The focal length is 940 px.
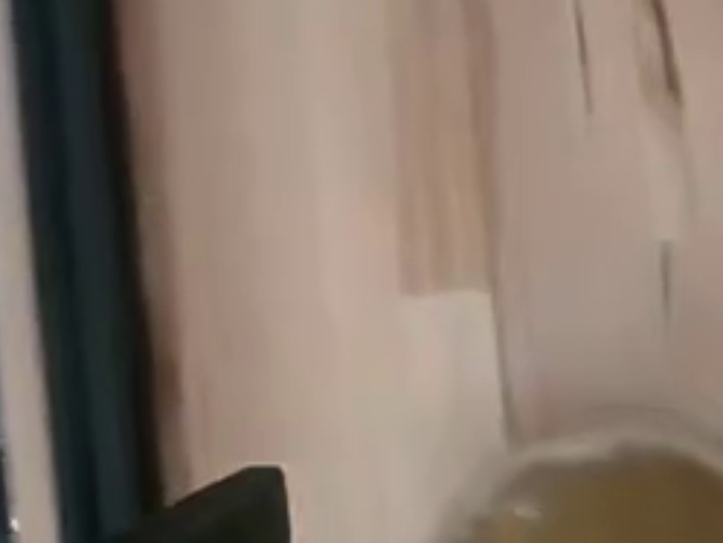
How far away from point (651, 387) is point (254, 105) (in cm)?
12.7

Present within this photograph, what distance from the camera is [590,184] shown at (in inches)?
9.18

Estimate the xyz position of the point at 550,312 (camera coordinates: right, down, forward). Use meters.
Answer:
(0.048, 0.010, 0.234)

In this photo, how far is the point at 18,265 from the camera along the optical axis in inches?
10.59

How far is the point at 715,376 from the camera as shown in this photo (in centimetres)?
22.0

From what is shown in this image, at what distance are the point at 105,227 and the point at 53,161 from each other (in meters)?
0.023

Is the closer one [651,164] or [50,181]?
[651,164]

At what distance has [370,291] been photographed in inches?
9.78

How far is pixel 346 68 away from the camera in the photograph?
25.5 centimetres

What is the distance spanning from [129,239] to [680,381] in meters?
0.150

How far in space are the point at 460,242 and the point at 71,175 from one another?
104 millimetres

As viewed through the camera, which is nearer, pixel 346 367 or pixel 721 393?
pixel 721 393

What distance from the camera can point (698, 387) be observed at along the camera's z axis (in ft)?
0.726

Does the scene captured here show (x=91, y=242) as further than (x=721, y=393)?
Yes

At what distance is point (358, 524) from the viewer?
24.5 centimetres

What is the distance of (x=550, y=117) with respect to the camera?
0.780ft

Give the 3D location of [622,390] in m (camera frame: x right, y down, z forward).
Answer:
(0.065, 0.030, 0.227)

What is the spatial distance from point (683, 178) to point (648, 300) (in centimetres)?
3.2

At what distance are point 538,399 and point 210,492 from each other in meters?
0.147

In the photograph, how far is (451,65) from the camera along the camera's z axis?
24.6 centimetres

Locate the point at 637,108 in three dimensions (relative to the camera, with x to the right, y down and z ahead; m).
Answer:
(0.069, -0.041, 0.231)
